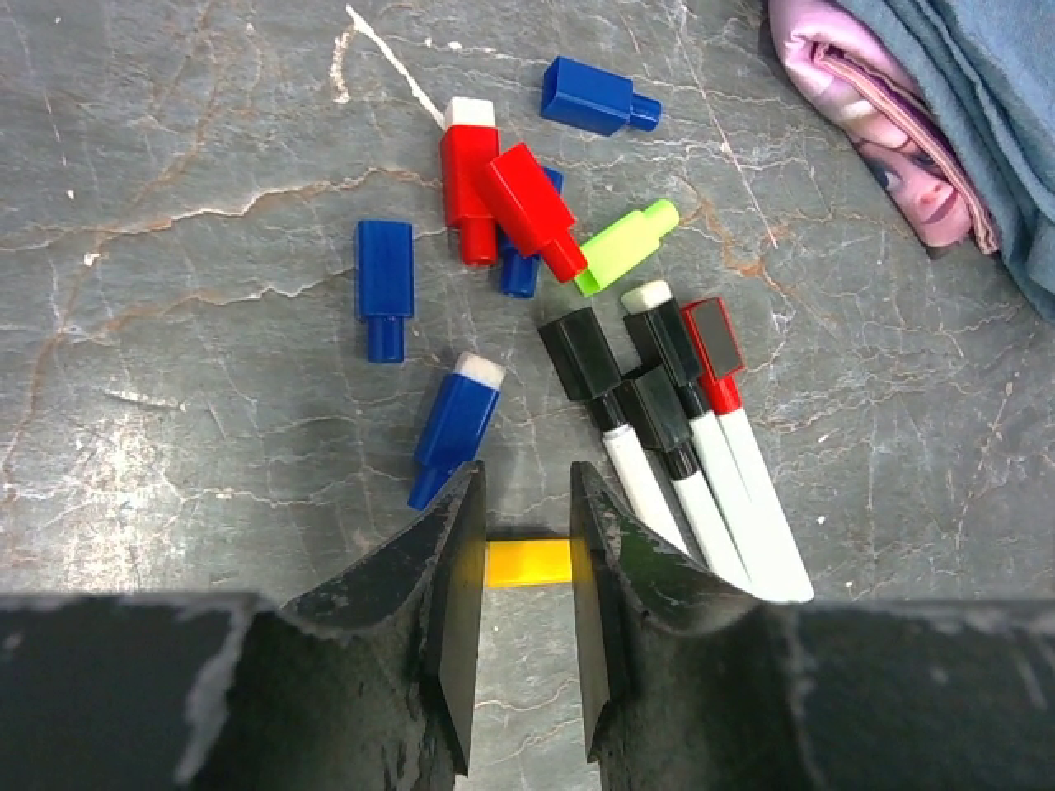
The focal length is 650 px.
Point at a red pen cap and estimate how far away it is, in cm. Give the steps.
Position in the image: (704, 317)
Edges: (702, 299), (732, 411)
Size in pixels = √((732 - 702)² + (411 - 299)²) = 116 px
Real size ≈ 3.4 cm
Depth = focal length × real size / size in pixels = 650 × 3.4 / 116 = 19.1 cm
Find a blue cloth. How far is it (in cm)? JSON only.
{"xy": [979, 56], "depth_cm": 19.1}
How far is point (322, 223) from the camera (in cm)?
15.6
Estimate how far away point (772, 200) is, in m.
0.209
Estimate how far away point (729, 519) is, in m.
0.191
